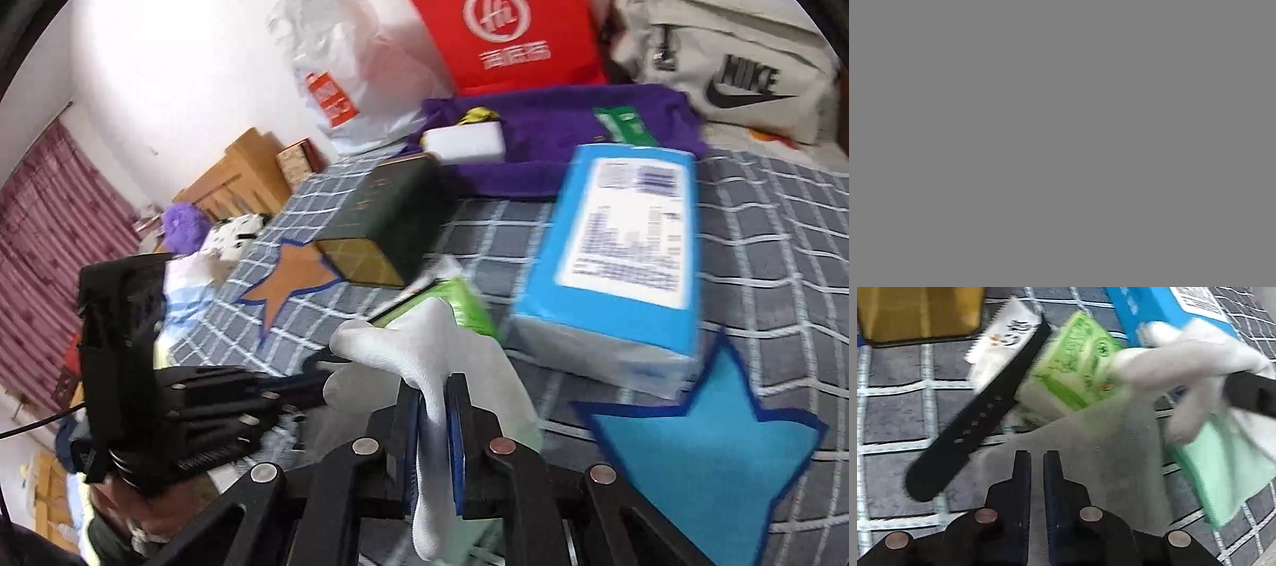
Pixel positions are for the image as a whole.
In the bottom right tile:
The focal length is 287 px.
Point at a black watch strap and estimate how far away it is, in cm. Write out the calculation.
Location: (980, 412)
Endpoints: (970, 400), (999, 425)
Apparent size = √((999 - 970)² + (425 - 400)²) = 38 px
Physical size ≈ 2.1 cm
Distance from the camera = focal length × physical size / apparent size = 287 × 2.1 / 38 = 15.9 cm
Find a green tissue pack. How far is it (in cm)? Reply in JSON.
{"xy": [1072, 365], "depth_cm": 15.6}
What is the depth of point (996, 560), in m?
0.062
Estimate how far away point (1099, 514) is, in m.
0.075
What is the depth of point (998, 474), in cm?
14.3
